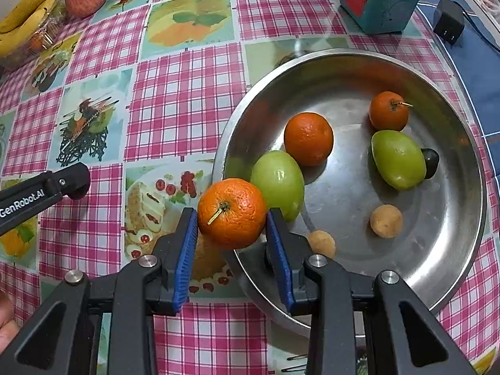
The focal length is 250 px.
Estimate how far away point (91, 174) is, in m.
0.22
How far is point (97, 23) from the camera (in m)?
0.32
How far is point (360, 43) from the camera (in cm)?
22.5
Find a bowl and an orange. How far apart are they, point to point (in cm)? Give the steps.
Bowl: at (336, 85), depth ≈ 20.0 cm
Orange: at (231, 210), depth ≈ 11.4 cm
Gap in the image plane ≈ 12.9 cm
Depth gap = 20.0 - 11.4 = 8.6 cm
Total distance = sqrt(gap in the image plane^2 + depth gap^2) = sqrt(12.9^2 + 8.6^2) = 15.5 cm
